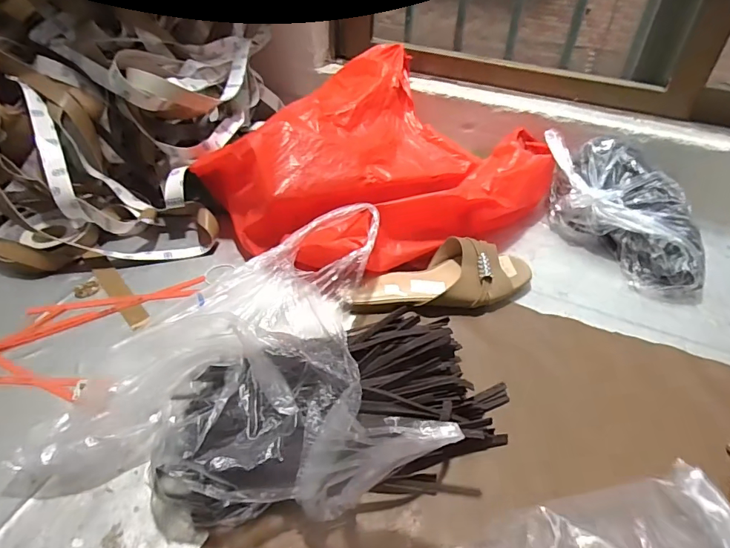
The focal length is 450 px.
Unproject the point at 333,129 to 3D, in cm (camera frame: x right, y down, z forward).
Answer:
(-4.4, -20.6, 64.0)

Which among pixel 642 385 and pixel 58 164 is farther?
pixel 58 164

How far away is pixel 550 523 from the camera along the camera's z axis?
32.1 cm

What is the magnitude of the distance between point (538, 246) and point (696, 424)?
0.970 ft

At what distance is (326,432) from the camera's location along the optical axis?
0.32 m

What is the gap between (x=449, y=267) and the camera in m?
0.57

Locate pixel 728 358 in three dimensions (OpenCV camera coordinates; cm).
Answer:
(40.0, 9.3, 47.6)

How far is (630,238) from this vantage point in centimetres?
58.7

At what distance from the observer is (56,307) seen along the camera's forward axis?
1.708ft

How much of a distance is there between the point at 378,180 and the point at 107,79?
36.6 centimetres

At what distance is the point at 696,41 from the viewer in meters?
0.63

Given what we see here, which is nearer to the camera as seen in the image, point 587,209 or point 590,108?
point 587,209

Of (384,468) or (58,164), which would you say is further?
(58,164)

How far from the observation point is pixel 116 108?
2.067 feet

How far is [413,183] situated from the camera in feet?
2.08

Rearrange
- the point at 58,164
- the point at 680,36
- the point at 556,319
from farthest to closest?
the point at 680,36, the point at 58,164, the point at 556,319

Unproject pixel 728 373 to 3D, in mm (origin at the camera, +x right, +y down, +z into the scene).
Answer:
(385, 105, 458)

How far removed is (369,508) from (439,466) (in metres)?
0.07

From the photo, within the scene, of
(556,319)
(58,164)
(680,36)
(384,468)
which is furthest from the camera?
(680,36)

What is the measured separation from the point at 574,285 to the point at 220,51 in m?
0.66

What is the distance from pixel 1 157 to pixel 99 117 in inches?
5.08

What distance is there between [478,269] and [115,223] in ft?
1.50

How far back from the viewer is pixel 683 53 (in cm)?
64.6
